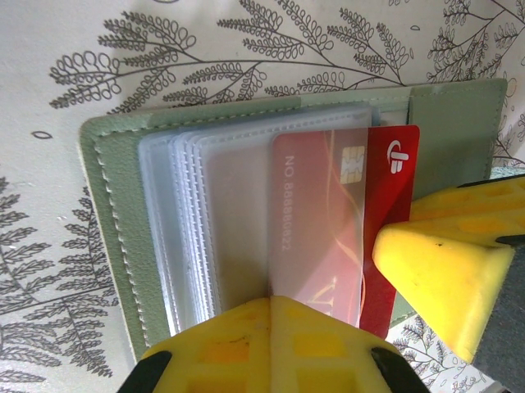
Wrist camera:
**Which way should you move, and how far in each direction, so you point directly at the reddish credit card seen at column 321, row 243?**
0.6 inches right, 0.7 inches up.

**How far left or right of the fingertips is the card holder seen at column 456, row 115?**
2.9 inches right.

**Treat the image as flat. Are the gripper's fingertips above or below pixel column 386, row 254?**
Below.

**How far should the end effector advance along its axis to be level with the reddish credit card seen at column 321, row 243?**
Approx. 0.5 inches.

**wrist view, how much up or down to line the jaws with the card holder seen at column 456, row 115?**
1.8 inches up.

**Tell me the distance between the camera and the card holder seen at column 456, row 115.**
Approx. 5.0 inches.

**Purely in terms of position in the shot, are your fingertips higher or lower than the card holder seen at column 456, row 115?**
Lower.

